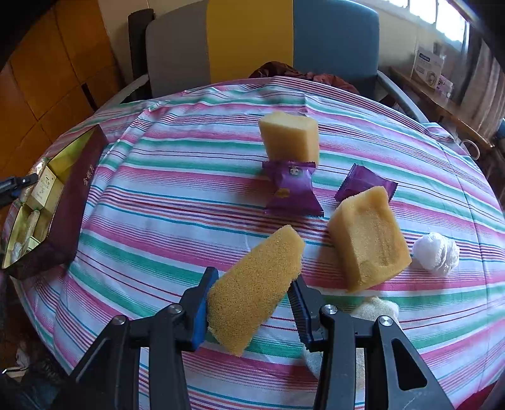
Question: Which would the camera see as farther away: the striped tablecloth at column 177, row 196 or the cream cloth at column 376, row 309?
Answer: The striped tablecloth.

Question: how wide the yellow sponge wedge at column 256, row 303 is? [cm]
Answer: ~3.1cm.

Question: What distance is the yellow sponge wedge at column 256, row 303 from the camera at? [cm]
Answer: ~8.9cm.

